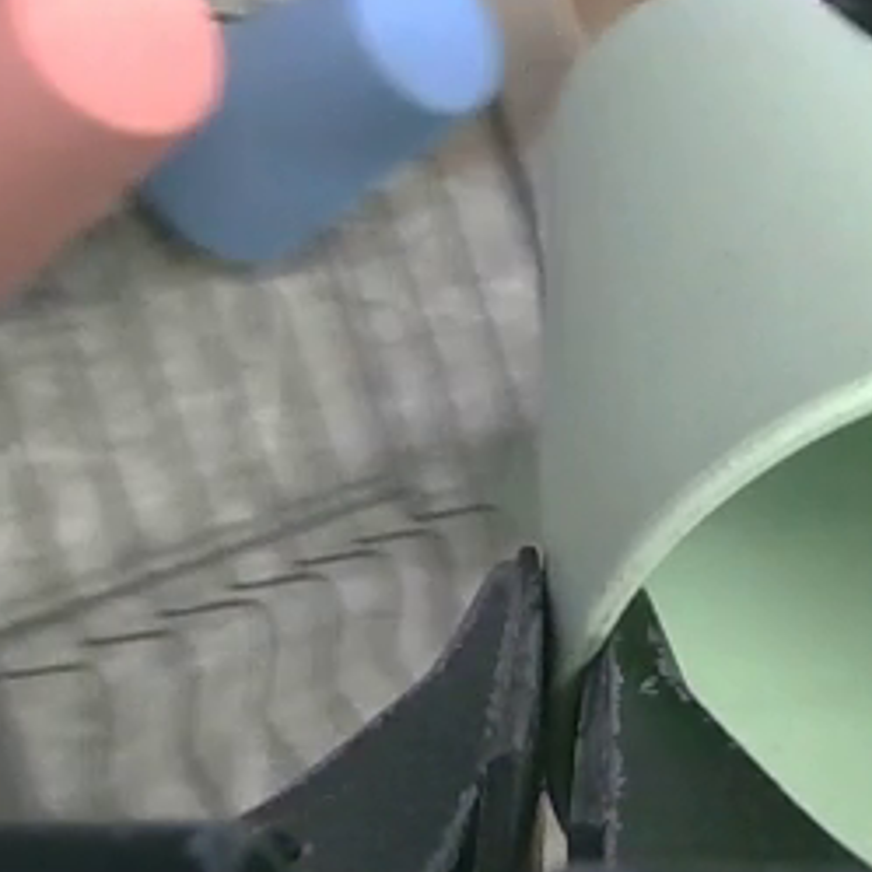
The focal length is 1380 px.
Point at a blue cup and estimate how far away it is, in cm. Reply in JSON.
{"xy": [358, 68], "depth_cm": 44.3}
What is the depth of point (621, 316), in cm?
14.4
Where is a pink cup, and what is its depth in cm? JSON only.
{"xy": [1, 120], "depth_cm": 36.5}
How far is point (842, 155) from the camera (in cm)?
14.7
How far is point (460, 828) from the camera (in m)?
0.079
